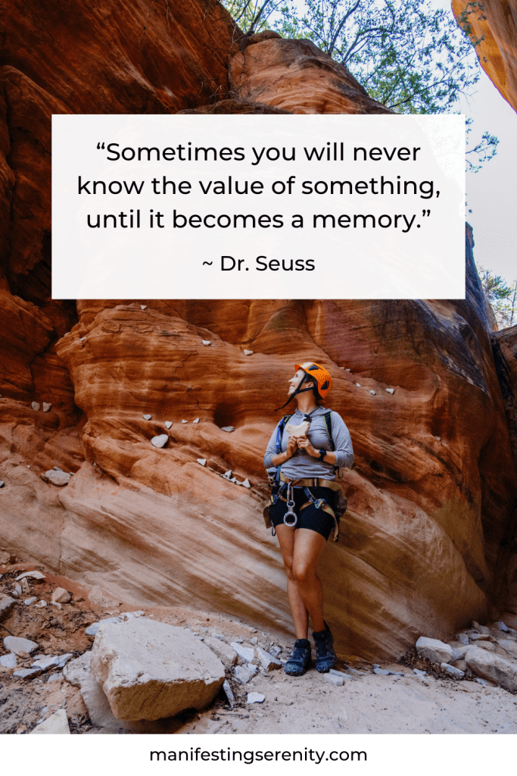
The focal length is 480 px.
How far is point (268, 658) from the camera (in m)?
3.662
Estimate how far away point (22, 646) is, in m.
3.459
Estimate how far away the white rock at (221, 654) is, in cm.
360.9
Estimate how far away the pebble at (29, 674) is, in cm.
318.8
